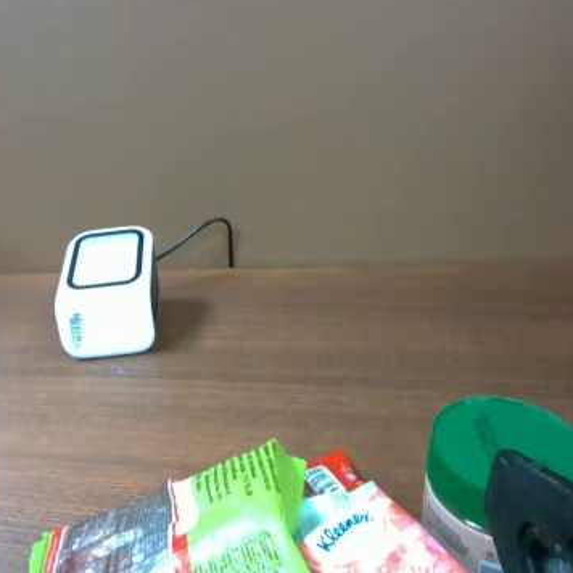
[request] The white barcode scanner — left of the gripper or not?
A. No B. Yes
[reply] B. Yes
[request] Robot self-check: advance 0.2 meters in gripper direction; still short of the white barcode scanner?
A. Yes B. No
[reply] A. Yes
